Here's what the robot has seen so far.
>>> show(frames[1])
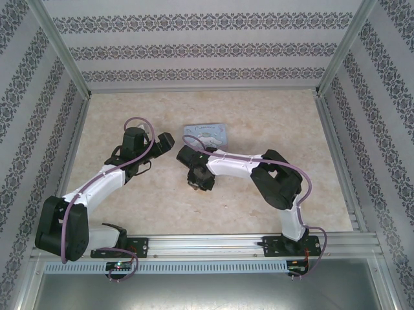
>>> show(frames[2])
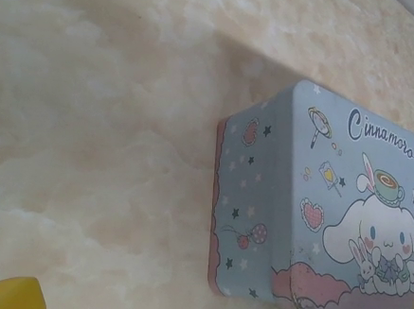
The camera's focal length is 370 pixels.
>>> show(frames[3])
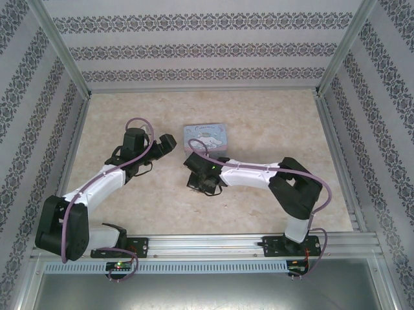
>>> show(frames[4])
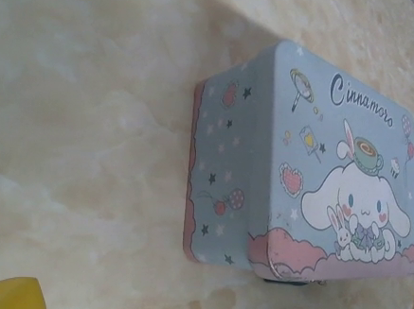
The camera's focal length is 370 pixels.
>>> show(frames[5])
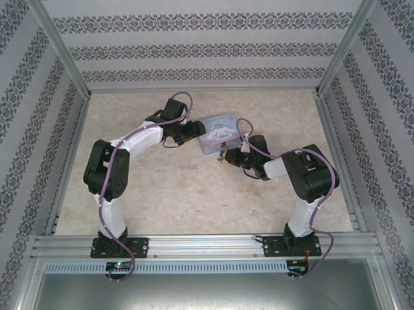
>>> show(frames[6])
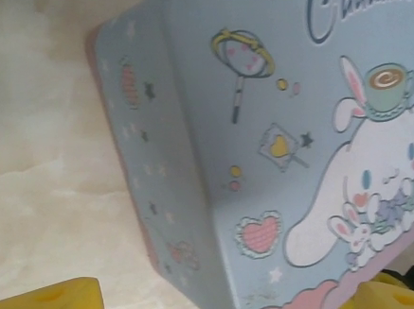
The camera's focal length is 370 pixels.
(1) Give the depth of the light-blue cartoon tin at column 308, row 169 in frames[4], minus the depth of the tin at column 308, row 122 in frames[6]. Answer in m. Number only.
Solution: 0.080
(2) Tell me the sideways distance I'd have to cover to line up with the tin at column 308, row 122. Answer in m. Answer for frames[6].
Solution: right 0.026
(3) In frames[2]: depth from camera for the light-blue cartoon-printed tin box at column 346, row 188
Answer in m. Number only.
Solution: 0.219
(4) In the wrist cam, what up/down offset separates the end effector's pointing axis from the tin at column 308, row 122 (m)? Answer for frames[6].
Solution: up 0.030
